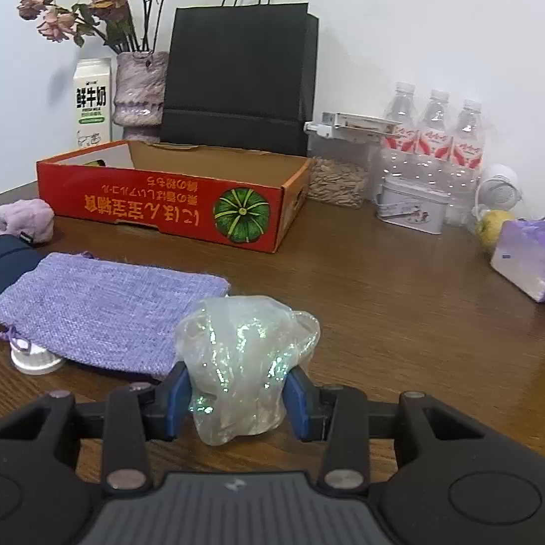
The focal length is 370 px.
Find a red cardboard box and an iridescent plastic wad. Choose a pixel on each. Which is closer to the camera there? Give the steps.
Red cardboard box: at (165, 207), depth ≈ 38.7 cm
Iridescent plastic wad: at (246, 362), depth ≈ 12.6 cm
Compare the depths: 12.6 < 38.7
Closer to the camera: iridescent plastic wad
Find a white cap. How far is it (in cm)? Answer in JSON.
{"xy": [34, 359], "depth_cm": 19.5}
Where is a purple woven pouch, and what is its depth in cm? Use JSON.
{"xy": [109, 305], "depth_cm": 22.2}
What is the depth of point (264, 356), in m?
0.13
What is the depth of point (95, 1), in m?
0.45
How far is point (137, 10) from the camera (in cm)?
59.2
